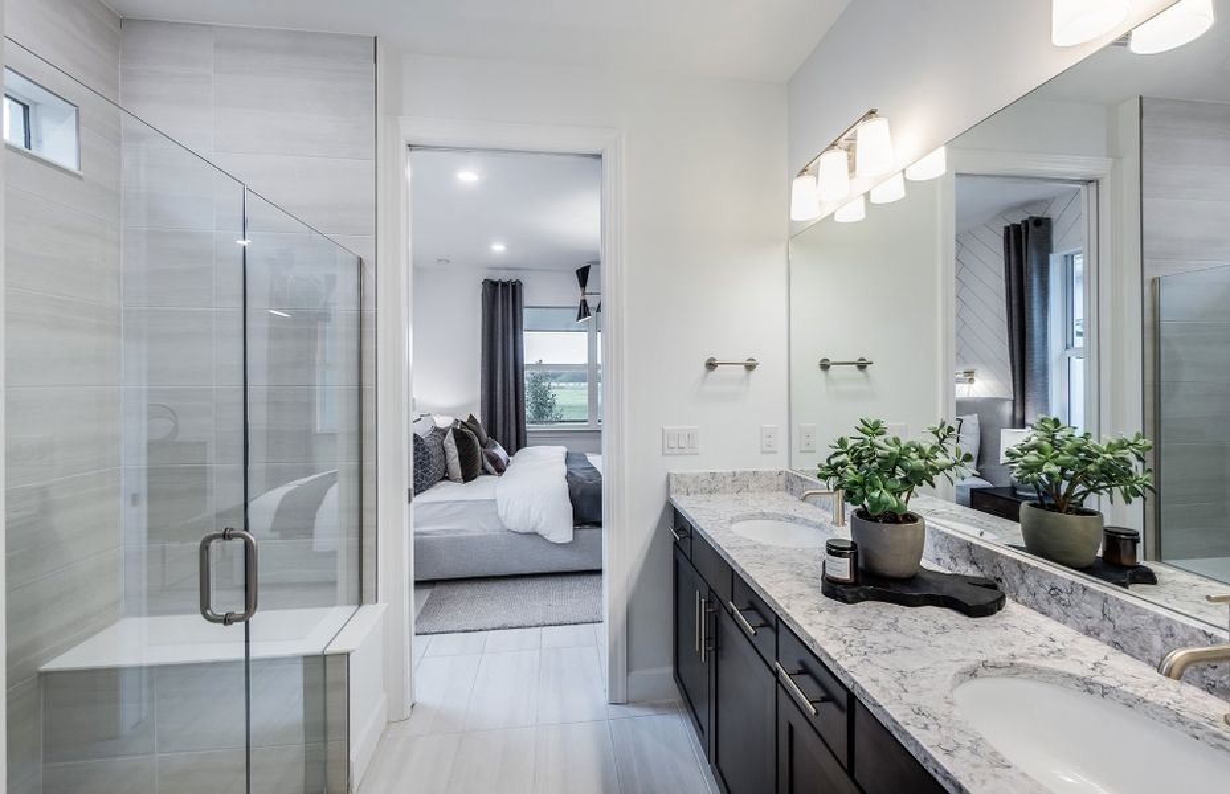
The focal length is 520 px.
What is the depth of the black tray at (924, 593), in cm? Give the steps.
Edges: (820, 578), (1005, 599)
Physical size ≈ 39.6 cm
Apparent size = √((1005 − 820)² + (599 − 578)²) = 186 px
Distance = focal length × physical size / apparent size = 520 × 39.6 / 186 = 110.7 cm
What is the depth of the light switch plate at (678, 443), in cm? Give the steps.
Edges: (662, 441), (699, 441)
Physical size ≈ 15.5 cm
Apparent size = 699 − 662 = 37 px
Distance = focal length × physical size / apparent size = 520 × 15.5 / 37 = 217.8 cm
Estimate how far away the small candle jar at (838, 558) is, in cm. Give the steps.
Edges: (840, 538), (840, 584)
Physical size ≈ 10.1 cm
Apparent size = 584 − 538 = 46 px
Distance = focal length × physical size / apparent size = 520 × 10.1 / 46 = 114.2 cm
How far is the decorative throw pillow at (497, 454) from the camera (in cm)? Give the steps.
Edges: (487, 438), (502, 474)
Physical size ≈ 32.4 cm
Apparent size = √((502 − 487)² + (474 − 438)²) = 39 px
Distance = focal length × physical size / apparent size = 520 × 32.4 / 39 = 432.0 cm
